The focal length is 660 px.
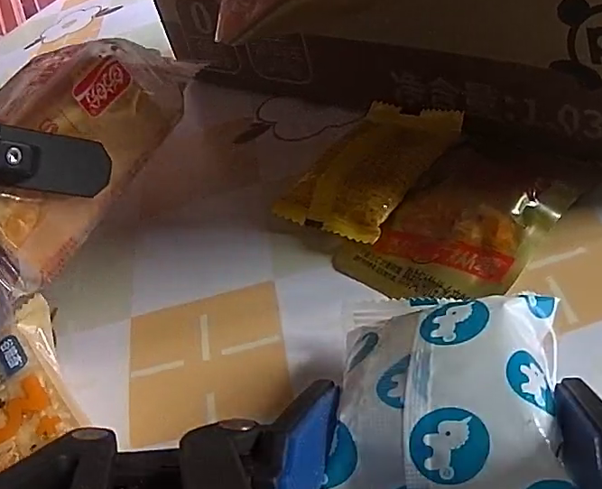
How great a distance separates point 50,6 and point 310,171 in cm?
43.8

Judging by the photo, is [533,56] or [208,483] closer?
[208,483]

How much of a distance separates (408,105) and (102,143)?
0.406 ft

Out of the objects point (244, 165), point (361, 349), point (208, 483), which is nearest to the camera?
point (208, 483)

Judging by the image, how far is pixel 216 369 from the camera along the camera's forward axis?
212mm

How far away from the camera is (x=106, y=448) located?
0.090 m

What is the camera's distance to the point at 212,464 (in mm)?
86

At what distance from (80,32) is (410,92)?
1.040 feet

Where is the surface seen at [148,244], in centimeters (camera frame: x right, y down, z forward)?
(-6.2, 0.0, 26.8)

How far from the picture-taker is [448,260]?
0.212 m

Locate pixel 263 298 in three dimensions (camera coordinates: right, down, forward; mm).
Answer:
(-13, 18, 228)

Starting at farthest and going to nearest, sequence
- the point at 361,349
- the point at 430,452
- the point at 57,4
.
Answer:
the point at 57,4, the point at 361,349, the point at 430,452

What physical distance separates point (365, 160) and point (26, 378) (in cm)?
14.2

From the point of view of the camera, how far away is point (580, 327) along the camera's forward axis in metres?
0.182

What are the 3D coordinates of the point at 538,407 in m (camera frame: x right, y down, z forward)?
(0.044, 0.031, 0.118)

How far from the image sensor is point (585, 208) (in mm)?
214

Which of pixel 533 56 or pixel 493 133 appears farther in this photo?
pixel 493 133

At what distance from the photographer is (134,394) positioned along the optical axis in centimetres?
21.4

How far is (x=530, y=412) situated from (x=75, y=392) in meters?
0.162

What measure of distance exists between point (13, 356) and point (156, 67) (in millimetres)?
112

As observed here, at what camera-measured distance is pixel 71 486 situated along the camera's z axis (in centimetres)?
8.0

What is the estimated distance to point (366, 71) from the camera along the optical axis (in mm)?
270

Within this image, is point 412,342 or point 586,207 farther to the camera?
point 586,207
